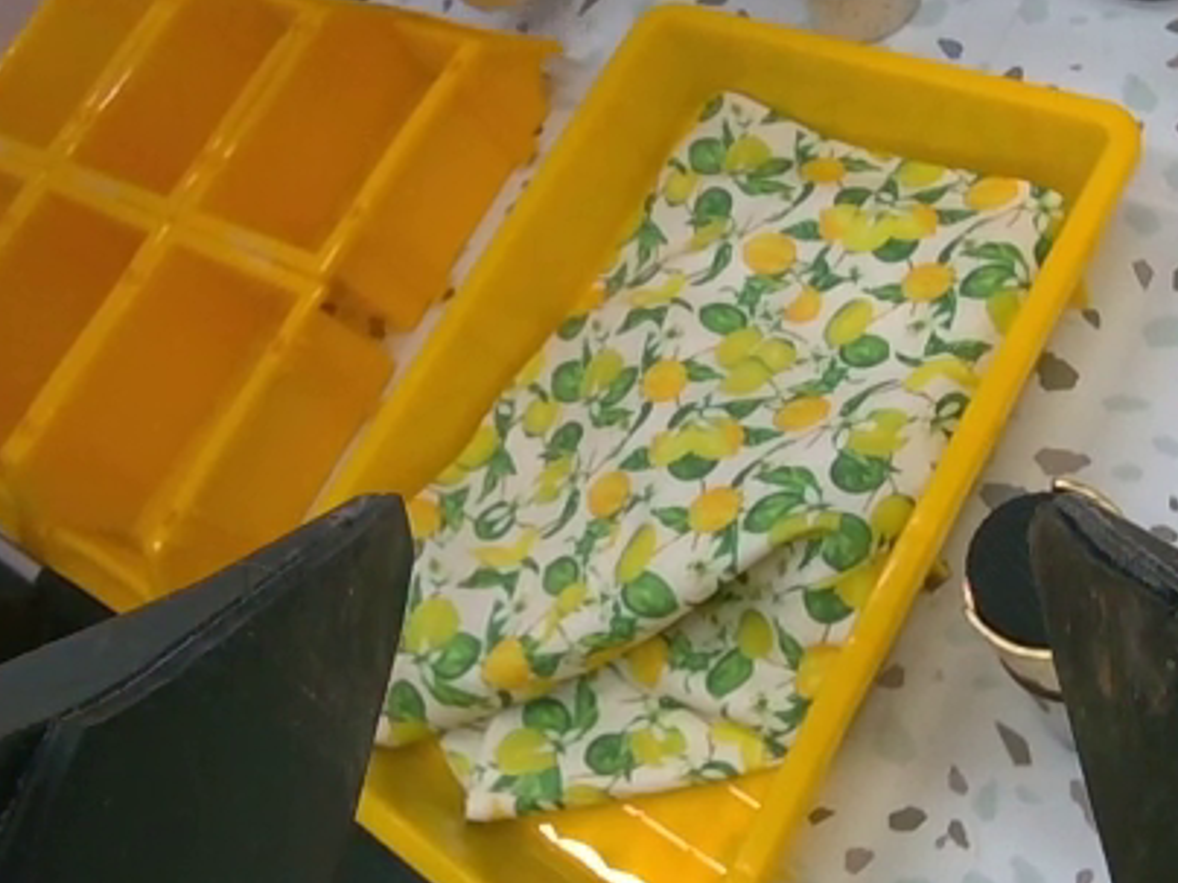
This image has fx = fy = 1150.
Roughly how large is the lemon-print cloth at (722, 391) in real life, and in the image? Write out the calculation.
Actual span ≈ 32.5 cm
Endpoints: (502, 814), (850, 147)
Apparent span = sqrt((850 - 502)^2 + (814 - 147)^2) = 752 px
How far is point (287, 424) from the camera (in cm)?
53.1
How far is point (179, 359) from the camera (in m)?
0.591
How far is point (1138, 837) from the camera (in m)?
0.109
